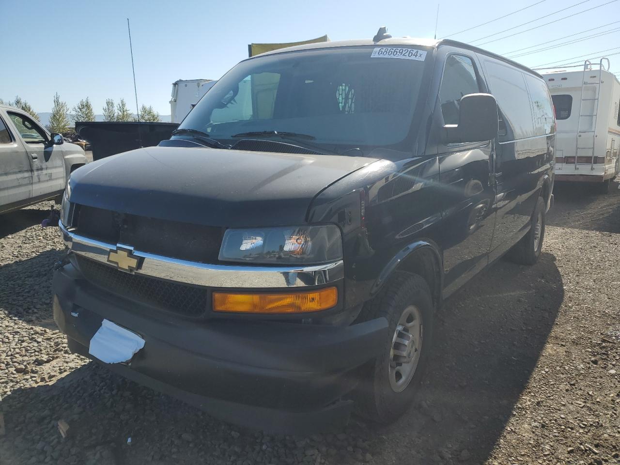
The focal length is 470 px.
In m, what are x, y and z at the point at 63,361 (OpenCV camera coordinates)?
(-1.64, 0.85, 3.10)

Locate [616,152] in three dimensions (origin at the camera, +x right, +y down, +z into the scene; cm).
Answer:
(721, -187, 1098)

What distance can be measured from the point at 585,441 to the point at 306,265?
6.20 ft

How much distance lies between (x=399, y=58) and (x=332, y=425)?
2111mm

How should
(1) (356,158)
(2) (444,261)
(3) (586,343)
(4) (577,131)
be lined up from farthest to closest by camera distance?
(4) (577,131)
(3) (586,343)
(2) (444,261)
(1) (356,158)

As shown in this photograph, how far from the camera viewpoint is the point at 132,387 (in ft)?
9.18

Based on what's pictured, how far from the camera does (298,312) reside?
1.85 meters

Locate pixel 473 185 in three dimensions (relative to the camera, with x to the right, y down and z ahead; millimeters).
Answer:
(1089, -315, 3111)

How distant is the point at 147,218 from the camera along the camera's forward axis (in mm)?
2031

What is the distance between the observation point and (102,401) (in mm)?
2654

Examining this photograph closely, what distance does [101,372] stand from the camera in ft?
9.64

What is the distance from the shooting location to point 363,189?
2.03m

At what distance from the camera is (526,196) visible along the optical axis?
178 inches

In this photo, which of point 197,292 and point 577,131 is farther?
point 577,131

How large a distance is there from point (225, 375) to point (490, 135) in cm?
212

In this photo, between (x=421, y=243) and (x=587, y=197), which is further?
(x=587, y=197)

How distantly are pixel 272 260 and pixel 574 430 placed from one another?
6.61 ft

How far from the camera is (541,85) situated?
550 centimetres

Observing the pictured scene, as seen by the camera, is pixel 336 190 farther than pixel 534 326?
No

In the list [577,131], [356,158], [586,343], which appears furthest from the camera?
[577,131]

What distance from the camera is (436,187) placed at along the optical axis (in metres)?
2.63

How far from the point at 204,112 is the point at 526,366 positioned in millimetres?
2860

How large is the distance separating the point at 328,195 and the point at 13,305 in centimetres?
337
